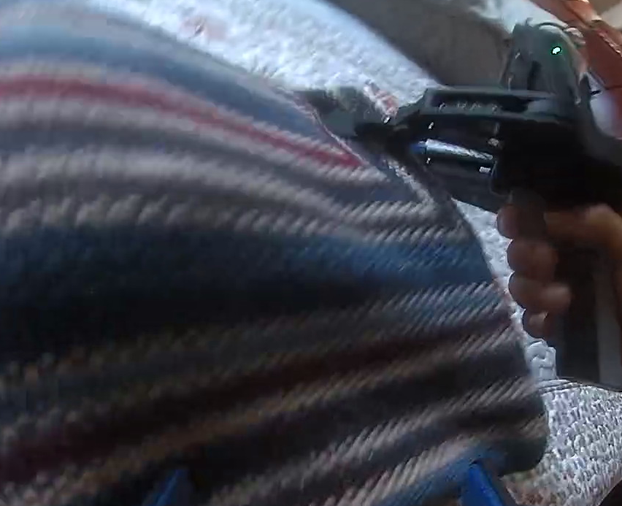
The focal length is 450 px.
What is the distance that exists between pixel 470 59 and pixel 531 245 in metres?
0.85

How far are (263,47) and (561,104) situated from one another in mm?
367

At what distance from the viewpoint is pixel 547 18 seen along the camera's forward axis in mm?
986

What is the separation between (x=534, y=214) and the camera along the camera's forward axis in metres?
0.20

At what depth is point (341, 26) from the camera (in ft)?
2.42

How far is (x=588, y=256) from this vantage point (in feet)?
0.61

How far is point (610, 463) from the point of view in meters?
0.42

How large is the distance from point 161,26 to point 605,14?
155.8 centimetres

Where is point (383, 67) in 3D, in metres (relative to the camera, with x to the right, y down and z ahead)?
(0.114, -0.311, 0.689)

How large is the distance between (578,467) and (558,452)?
4.9cm

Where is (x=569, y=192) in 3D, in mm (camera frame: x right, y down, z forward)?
(127, -36, 195)

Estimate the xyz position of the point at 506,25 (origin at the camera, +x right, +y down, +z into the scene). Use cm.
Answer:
(44.7, -57.1, 90.2)

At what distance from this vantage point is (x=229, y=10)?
488 millimetres

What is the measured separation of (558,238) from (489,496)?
0.15 m

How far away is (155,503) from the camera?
80mm

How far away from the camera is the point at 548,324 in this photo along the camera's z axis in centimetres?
19.4

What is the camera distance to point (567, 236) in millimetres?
190

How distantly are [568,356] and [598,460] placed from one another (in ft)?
1.12
